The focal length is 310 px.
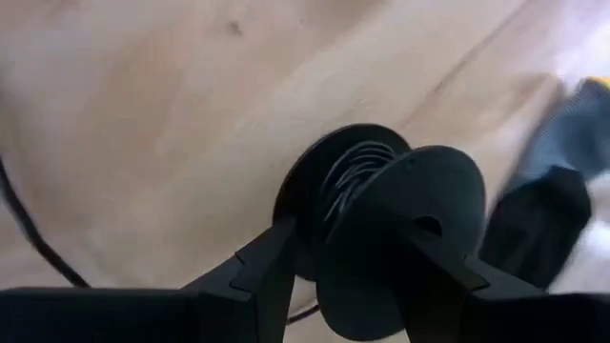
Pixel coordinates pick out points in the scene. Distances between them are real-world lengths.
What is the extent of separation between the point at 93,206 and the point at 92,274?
2.1cm

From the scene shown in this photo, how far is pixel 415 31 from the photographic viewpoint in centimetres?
10.8

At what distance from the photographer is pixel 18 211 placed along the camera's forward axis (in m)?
0.072

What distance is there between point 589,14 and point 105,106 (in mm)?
219

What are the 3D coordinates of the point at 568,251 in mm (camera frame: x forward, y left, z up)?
(172, -147, -43)

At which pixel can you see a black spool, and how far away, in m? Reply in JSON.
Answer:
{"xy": [387, 224], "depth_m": 0.093}

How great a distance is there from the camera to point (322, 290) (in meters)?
0.091

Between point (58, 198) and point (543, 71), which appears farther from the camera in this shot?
point (543, 71)

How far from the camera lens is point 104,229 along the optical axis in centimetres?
8.2

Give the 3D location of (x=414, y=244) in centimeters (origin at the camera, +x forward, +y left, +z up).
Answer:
(7.8, -2.7, -1.8)

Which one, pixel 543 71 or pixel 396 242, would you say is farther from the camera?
pixel 543 71

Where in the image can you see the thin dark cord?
(355, 171)

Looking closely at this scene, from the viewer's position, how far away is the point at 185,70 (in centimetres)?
7.8

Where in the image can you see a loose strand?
[28, 229]

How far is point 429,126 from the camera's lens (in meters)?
0.128

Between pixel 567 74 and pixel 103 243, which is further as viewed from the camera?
pixel 567 74

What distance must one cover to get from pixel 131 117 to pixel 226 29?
0.033m

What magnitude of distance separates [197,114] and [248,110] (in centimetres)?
1.4

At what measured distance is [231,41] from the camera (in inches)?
3.18

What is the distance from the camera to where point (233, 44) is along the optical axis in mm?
81
